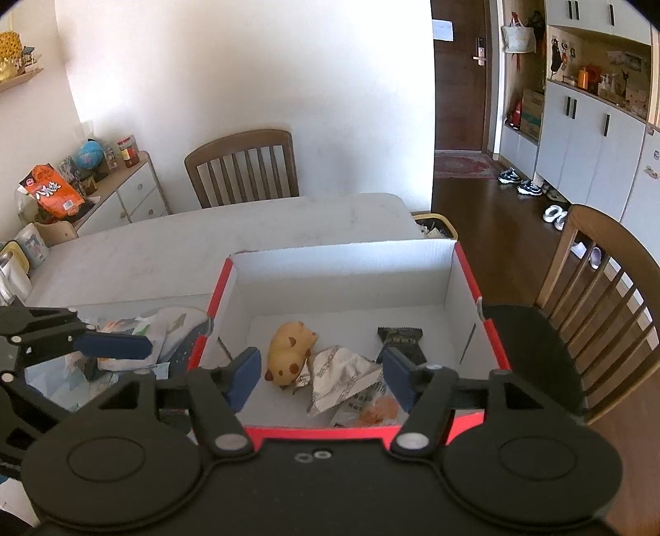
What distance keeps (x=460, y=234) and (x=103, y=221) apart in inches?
73.60

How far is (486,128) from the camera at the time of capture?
8.215 feet

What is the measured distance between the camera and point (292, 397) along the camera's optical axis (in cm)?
33.3

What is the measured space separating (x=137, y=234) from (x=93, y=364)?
16.50 inches

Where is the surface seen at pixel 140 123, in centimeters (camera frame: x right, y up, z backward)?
(-82.9, 71.7, -107.5)

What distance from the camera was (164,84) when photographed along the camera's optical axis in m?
0.968

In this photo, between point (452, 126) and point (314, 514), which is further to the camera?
point (452, 126)

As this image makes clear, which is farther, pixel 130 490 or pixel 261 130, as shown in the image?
pixel 261 130

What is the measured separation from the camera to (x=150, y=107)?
103.0 centimetres

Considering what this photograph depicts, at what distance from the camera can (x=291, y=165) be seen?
1.195 metres

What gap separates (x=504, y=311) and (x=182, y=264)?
81.5 centimetres

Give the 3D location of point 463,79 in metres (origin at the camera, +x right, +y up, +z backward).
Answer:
(1.321, 1.909, -2.211)

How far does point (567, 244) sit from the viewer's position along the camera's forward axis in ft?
1.962

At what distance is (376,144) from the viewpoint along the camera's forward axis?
3.952 ft

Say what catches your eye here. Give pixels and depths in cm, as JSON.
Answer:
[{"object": "box", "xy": [486, 322], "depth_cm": 25.5}]

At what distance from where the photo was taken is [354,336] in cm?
38.7

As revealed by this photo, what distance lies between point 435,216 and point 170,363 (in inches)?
51.07

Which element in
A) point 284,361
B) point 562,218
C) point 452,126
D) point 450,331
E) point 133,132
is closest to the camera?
point 284,361
